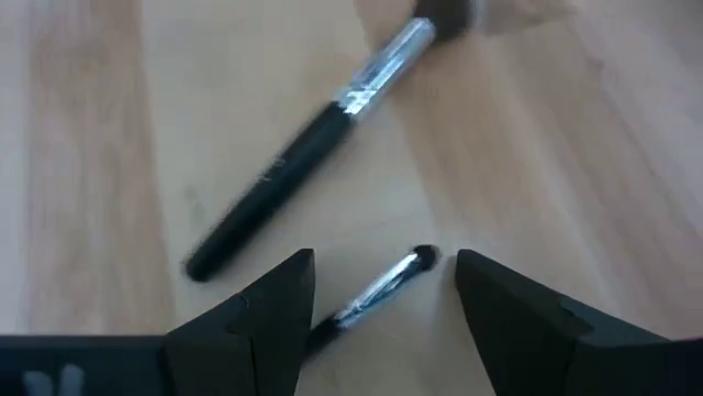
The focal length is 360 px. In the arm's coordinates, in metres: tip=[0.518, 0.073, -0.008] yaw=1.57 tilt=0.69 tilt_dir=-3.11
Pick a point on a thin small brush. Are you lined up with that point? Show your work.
Thin small brush: pixel (374, 288)
Going straight down, the gripper lands at: (386, 259)
Error right in the picture: about -0.004 m
Error up in the picture: about -0.009 m
Picture right, in the arm's axes = (cos(yaw), sin(yaw)) = (cos(1.57), sin(1.57)) = (0.001, 1.000)
Picture up, in the arm's axes = (-sin(yaw), cos(yaw)) = (-1.000, 0.001)
Move = error right * picture right + error up * picture up = -0.004 * (0.001, 1.000) + (-0.009) * (-1.000, 0.001) = (0.009, -0.004) m
New position = tip + move = (0.518, 0.073) + (0.009, -0.004) = (0.527, 0.069) m
Distance to move = sqrt(0.009^2 + (-0.004)^2) = 0.010 m
Lined up (within 0.02 m)? 0.010 < 0.02, so yes
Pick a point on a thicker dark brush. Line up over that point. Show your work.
Thicker dark brush: pixel (308, 143)
Going straight down, the gripper lands at: (386, 259)
Error right in the picture: about -0.024 m
Error up in the picture: about 0.035 m
Picture right, in the arm's axes = (cos(yaw), sin(yaw)) = (cos(1.57), sin(1.57)) = (0.001, 1.000)
Picture up, in the arm's axes = (-sin(yaw), cos(yaw)) = (-1.000, 0.001)
Move = error right * picture right + error up * picture up = -0.024 * (0.001, 1.000) + 0.035 * (-1.000, 0.001) = (-0.035, -0.024) m
New position = tip + move = (0.518, 0.073) + (-0.035, -0.024) = (0.483, 0.049) m
Distance to move = sqrt((-0.035)^2 + (-0.024)^2) = 0.042 m
Lined up before the move (within 0.02 m)? 0.042 >= 0.02, so no
